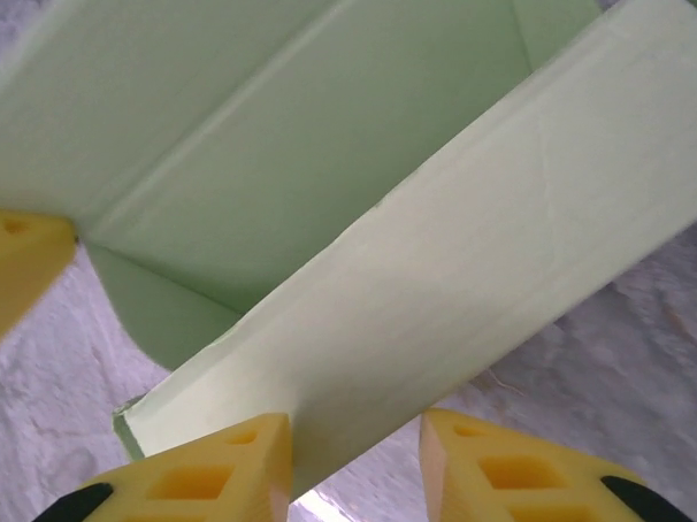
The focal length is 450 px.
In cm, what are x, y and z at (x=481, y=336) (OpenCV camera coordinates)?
(2.6, 1.5, 8.7)

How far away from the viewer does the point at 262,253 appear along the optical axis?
0.153m

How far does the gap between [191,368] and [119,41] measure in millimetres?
72

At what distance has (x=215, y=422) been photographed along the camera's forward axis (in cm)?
9.9

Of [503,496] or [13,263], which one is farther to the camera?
[13,263]

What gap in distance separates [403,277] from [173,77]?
0.237ft

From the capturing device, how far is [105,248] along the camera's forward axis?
0.133m

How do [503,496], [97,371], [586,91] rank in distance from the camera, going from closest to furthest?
[503,496]
[586,91]
[97,371]

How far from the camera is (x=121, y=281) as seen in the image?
132 mm

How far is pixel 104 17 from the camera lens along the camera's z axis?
0.299ft

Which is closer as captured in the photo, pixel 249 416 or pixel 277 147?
pixel 249 416

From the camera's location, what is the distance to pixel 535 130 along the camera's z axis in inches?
3.25

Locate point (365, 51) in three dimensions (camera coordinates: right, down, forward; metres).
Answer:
(0.004, -0.055, 0.118)

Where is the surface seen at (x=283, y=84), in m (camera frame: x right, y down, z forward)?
(-0.017, -0.046, 0.117)

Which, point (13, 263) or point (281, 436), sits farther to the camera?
point (13, 263)

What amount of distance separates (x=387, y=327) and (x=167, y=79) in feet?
0.252

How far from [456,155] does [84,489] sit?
81 mm

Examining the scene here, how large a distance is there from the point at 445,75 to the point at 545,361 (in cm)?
10.9

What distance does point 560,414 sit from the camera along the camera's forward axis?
0.161 metres

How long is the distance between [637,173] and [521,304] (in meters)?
0.031

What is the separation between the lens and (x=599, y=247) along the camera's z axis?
0.082m

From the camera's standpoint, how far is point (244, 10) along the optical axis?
10.2cm

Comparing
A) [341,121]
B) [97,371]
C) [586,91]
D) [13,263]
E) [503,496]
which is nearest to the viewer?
[503,496]
